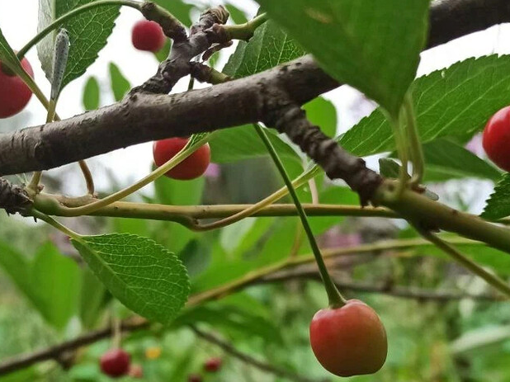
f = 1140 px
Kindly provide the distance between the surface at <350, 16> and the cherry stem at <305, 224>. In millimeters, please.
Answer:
56 mm
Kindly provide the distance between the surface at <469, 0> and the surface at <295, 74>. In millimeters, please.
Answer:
36 mm
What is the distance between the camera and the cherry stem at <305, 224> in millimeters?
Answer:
243 mm
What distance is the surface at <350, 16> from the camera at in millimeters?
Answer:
199 mm
